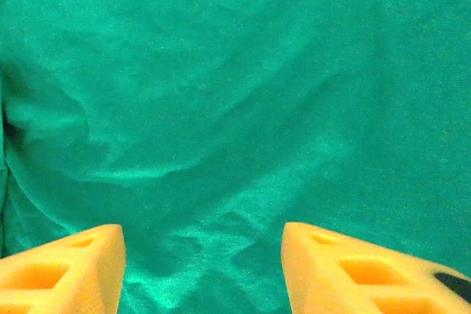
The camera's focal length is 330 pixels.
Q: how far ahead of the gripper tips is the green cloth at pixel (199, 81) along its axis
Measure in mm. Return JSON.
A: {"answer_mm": 144}
